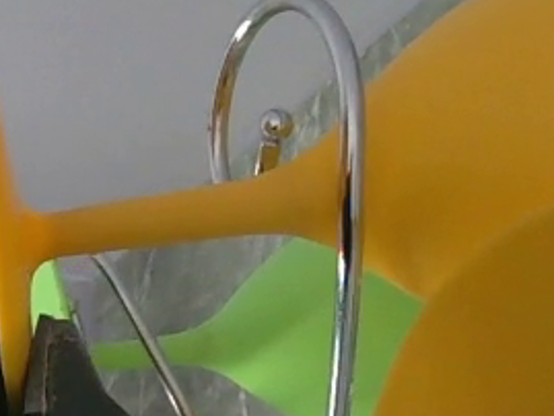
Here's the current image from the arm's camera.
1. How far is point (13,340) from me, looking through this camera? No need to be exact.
12 centimeters
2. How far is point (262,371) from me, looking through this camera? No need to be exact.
27 centimeters
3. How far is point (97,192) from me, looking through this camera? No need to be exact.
84 centimeters
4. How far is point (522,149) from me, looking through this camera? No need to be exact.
14 centimeters
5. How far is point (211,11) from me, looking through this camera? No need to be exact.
60 centimeters
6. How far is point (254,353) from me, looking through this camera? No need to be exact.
27 centimeters
